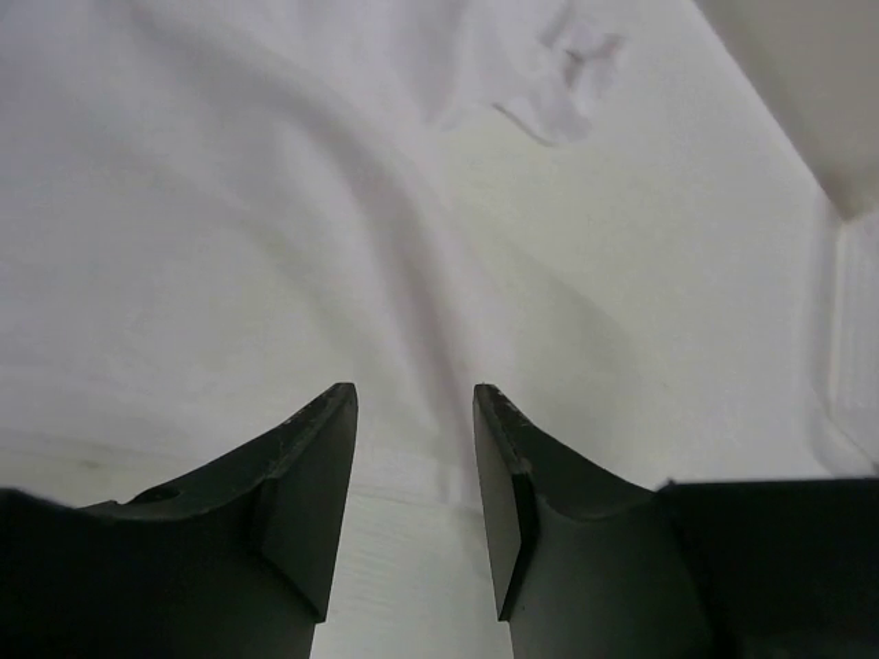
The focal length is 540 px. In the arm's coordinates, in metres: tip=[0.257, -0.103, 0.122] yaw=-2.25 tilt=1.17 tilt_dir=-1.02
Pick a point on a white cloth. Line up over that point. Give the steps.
White cloth: pixel (230, 240)
Where the gripper would land: (265, 408)
Offset right in the picture ≈ -0.020 m
Offset up in the picture ≈ 0.073 m
Picture right, in the arm's axes = (cos(yaw), sin(yaw)) = (cos(-2.25), sin(-2.25)) = (-0.628, -0.778)
Picture up, in the arm's axes = (-sin(yaw), cos(yaw)) = (0.778, -0.628)
Move = offset right × picture right + offset up × picture up = -0.020 × (-0.628, -0.778) + 0.073 × (0.778, -0.628) = (0.069, -0.030) m
Target = tip + move = (0.257, -0.103) + (0.069, -0.030) = (0.326, -0.133) m
Length of the move = √(0.069² + (-0.030)²) = 0.075 m
Already lined up (within 0.02 m)? 0.075 ≥ 0.02, so no
